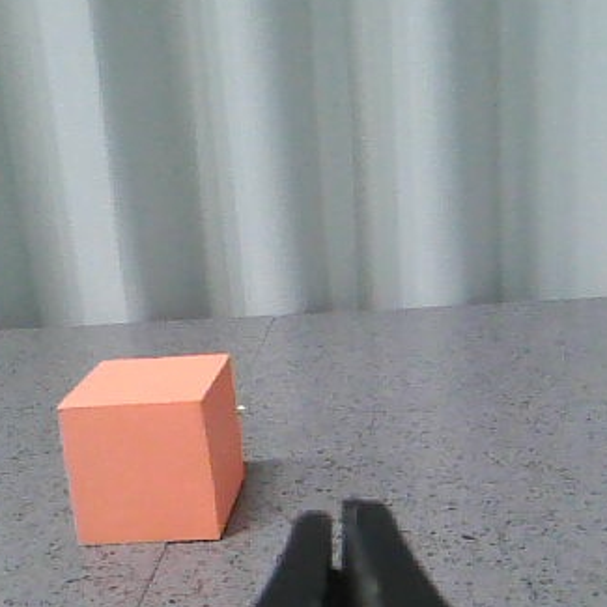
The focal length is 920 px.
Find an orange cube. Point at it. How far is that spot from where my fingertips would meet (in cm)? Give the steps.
Where the fingertips would meet: at (350, 576), depth ≈ 11.7 cm
Orange cube: at (148, 424), depth ≈ 37.2 cm
Forward = object depth - fingertip depth = 37.2 - 11.7 = 25.5 cm
Right of the fingertips ≈ -7.5 cm
Down from the fingertips ≈ 0.9 cm
Distance = sqrt(forward^2 + right^2 + down^2) = sqrt(25.5^2 + (-7.5)^2 + 0.9^2) = 26.6 cm
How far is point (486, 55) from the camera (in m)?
0.687
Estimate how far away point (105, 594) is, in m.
0.349
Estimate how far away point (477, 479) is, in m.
0.418
